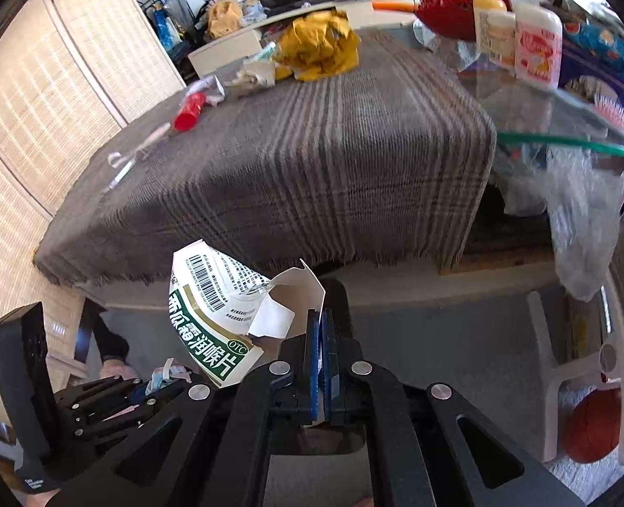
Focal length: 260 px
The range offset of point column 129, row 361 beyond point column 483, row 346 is 21 centimetres.
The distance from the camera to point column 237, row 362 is 12 centimetres.
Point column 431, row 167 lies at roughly 16 centimetres from the camera.
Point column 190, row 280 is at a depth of 14 centimetres.
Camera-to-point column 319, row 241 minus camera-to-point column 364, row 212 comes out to 5 centimetres.
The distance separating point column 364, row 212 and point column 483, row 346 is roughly 38 centimetres.
